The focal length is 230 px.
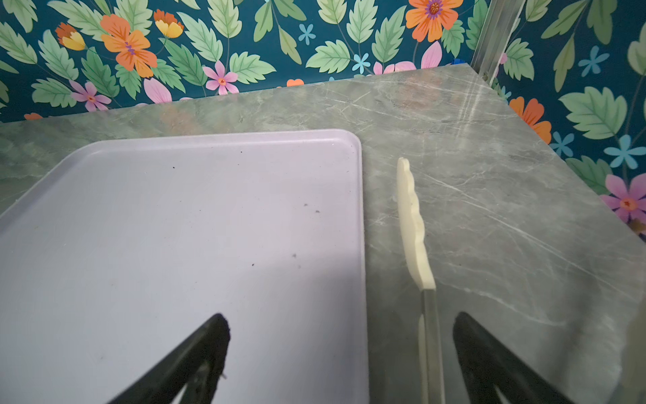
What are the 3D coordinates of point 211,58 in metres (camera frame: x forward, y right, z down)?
(0.387, -0.218, -0.220)

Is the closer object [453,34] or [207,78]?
[453,34]

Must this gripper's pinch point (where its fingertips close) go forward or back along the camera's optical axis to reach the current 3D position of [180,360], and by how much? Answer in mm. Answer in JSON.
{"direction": "back", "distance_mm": 30}

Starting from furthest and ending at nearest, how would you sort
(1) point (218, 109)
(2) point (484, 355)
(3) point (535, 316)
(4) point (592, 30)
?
(1) point (218, 109), (4) point (592, 30), (3) point (535, 316), (2) point (484, 355)

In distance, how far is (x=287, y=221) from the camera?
0.706ft

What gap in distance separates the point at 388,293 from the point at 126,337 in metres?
0.19

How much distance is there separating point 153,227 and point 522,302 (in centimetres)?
32.3

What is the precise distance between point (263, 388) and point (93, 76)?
551mm

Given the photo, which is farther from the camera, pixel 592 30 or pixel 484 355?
pixel 592 30

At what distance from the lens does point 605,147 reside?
0.26 m

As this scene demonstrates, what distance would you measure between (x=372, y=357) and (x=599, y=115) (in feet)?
1.15

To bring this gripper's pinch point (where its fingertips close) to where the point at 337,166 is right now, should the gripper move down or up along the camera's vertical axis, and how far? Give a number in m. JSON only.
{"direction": "up", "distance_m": 0.081}

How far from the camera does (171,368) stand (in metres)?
0.06

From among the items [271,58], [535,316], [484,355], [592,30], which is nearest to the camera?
[484,355]

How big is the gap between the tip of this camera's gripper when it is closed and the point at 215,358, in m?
0.05

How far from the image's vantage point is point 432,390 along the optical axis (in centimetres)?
8.4

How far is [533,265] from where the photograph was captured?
17.4 cm

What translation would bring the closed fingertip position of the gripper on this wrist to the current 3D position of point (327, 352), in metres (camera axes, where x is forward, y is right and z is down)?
(0.055, -0.006, 0.047)

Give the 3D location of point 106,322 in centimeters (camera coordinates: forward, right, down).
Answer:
(17.3, -17.7, 9.1)

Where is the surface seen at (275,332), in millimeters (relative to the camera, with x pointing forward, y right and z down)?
(158, -44, 90)

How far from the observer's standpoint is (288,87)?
1.275 ft

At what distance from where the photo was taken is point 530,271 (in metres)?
0.17

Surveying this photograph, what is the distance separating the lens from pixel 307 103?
0.35m

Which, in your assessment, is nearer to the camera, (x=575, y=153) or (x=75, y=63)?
(x=575, y=153)

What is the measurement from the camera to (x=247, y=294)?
0.18 meters

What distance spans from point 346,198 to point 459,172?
121 millimetres

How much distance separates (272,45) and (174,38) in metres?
0.16
